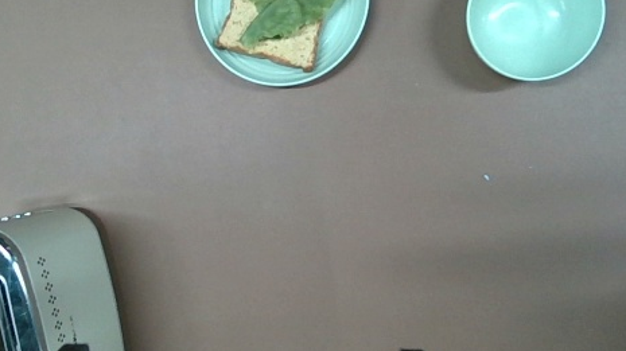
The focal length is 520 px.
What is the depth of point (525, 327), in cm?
59.9
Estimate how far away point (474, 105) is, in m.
0.59
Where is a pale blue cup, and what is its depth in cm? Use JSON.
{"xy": [535, 16], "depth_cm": 56.3}
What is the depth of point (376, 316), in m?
0.62
